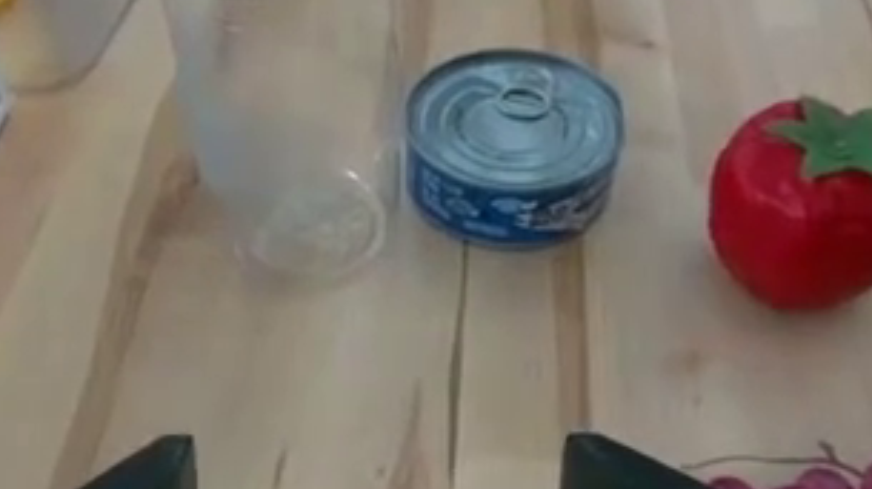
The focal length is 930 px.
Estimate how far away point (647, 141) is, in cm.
39.0
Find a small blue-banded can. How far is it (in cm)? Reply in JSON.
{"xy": [510, 110], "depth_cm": 35.9}
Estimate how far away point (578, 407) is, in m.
0.31
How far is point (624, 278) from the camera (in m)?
0.34
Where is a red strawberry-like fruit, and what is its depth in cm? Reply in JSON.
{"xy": [816, 173], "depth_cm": 28.9}
